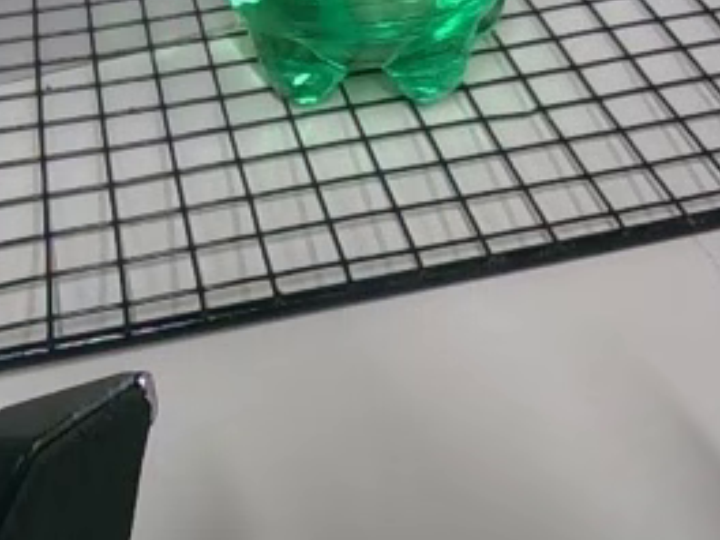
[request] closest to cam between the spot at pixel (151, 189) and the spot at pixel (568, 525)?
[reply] the spot at pixel (568, 525)
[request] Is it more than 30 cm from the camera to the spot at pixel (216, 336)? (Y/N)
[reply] N
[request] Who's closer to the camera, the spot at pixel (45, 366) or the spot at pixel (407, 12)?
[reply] the spot at pixel (45, 366)
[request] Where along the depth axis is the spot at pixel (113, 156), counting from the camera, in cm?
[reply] 22.7 cm
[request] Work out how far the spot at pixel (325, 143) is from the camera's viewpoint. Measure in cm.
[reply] 22.5 cm
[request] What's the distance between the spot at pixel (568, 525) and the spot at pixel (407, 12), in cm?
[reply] 10.6 cm
